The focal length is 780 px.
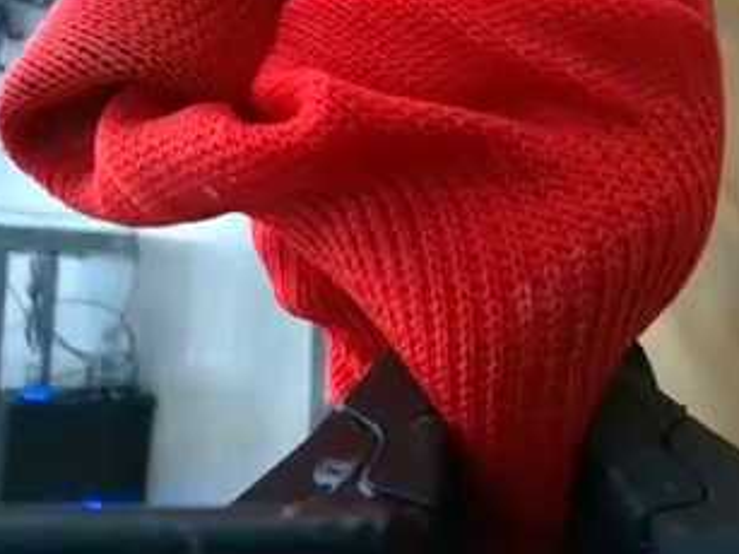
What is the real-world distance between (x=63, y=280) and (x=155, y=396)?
0.695m

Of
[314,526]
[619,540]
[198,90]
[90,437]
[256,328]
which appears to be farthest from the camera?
[90,437]

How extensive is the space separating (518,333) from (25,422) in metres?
3.298

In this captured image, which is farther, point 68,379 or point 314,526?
point 68,379

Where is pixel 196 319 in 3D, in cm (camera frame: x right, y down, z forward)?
(-68.0, 16.2, 314.1)

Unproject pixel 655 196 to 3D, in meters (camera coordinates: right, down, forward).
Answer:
(0.029, -0.008, 0.078)

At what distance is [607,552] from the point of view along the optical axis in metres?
0.065

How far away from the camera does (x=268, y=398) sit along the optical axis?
8.789ft

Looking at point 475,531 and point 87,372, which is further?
point 87,372

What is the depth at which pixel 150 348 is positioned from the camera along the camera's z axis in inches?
135.89

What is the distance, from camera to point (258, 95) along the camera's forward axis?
3.52 inches

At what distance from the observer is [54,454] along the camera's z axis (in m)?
3.119

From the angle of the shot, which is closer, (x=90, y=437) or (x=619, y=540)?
(x=619, y=540)

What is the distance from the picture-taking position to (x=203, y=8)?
89 mm

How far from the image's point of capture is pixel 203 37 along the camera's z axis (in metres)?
0.089

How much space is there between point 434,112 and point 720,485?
0.043 metres

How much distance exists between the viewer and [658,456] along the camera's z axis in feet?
0.215

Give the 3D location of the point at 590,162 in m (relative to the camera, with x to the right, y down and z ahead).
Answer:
(0.023, -0.012, 0.079)

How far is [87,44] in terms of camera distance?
3.50 inches

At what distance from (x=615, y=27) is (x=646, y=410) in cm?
4.0

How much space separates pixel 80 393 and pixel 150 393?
282 millimetres

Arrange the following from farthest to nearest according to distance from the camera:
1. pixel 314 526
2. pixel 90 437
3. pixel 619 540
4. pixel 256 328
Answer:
pixel 90 437, pixel 256 328, pixel 619 540, pixel 314 526

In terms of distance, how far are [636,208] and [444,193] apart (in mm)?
20
